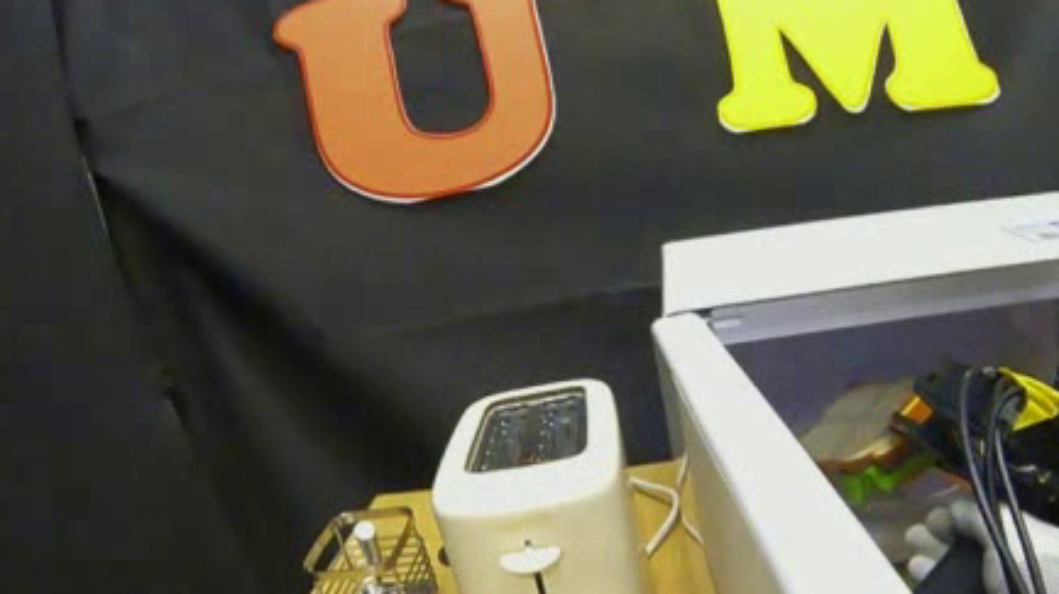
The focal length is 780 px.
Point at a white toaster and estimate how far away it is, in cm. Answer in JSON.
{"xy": [531, 509], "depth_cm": 45.6}
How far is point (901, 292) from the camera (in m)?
0.456
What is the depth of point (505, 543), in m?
0.461
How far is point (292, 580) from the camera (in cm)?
97.3
